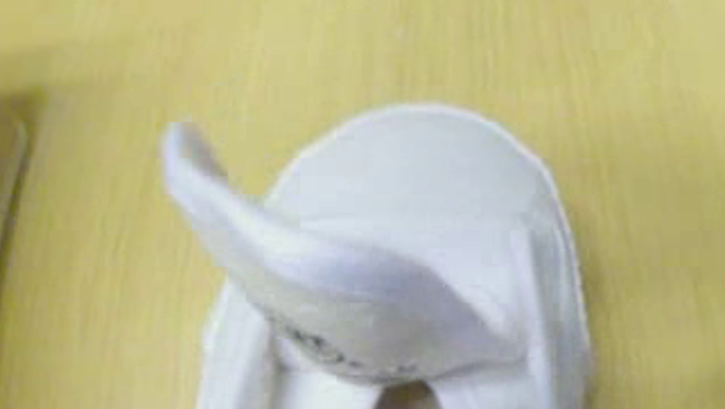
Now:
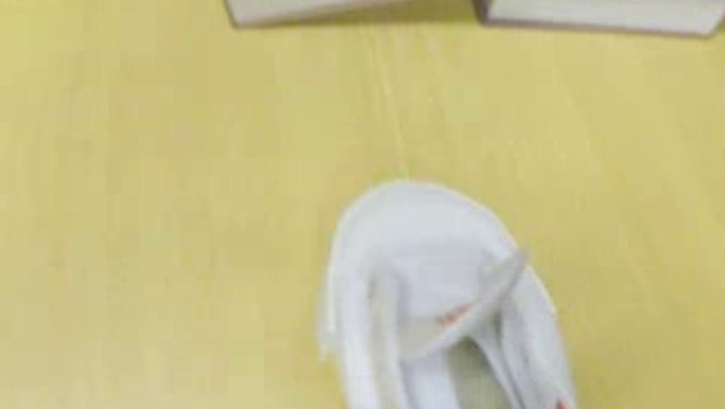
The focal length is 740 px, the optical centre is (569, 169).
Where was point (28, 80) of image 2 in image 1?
out of view
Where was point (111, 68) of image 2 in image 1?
out of view
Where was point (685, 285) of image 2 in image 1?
out of view
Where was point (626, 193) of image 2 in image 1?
out of view
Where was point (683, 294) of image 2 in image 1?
out of view
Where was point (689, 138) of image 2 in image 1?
out of view
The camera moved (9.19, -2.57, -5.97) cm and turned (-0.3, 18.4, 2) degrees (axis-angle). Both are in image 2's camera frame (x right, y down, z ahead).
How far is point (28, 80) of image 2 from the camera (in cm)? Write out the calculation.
In image 1: out of view, so can't triangulate
Estimated depth ≈ 28.9 cm
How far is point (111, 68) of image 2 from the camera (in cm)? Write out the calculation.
In image 1: out of view, so can't triangulate
Estimated depth ≈ 31.2 cm
